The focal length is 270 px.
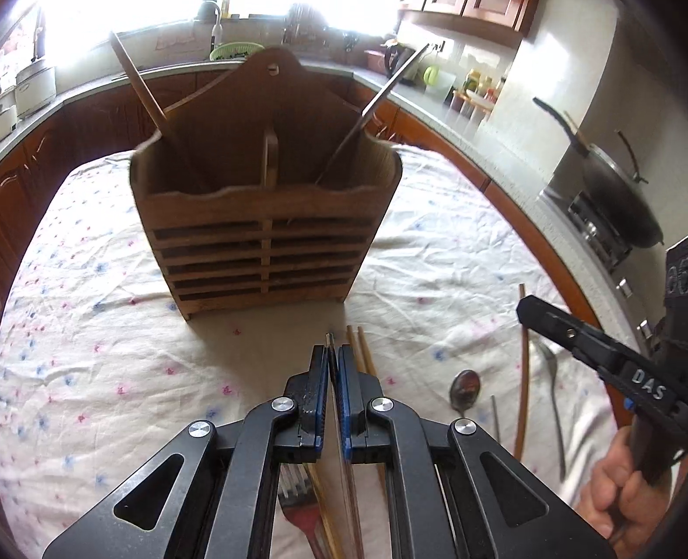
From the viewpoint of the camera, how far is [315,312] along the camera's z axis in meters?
0.224

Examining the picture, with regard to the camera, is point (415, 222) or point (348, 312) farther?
point (415, 222)

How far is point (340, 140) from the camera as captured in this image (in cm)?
17.4

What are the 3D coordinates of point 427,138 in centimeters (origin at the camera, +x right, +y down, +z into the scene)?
(25.3, -41.6, 69.7)

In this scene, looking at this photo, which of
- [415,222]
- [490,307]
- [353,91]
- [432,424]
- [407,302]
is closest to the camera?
[432,424]

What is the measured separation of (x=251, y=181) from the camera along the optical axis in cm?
17.2

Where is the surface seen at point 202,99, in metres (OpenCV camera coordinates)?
(-0.084, -0.111, 0.120)

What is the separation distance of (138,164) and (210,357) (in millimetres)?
140

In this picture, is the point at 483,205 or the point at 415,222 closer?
the point at 415,222

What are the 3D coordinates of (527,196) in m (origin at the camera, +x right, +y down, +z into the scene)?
(0.385, -0.173, 0.451)

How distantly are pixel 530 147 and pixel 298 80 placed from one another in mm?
880

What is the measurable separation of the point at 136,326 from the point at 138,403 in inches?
2.56

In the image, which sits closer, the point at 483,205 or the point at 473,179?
the point at 483,205

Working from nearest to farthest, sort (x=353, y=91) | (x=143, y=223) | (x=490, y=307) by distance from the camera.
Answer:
1. (x=143, y=223)
2. (x=490, y=307)
3. (x=353, y=91)

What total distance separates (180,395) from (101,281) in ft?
0.471

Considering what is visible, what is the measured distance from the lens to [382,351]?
21.6 centimetres

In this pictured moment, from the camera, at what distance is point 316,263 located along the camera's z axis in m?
0.187

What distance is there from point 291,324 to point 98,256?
0.725 feet

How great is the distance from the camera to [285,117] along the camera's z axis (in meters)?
0.149

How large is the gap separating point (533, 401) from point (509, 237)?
290 mm

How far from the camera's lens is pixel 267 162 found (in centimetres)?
11.6

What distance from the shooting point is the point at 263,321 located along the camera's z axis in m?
0.205

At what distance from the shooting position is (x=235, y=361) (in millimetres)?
179
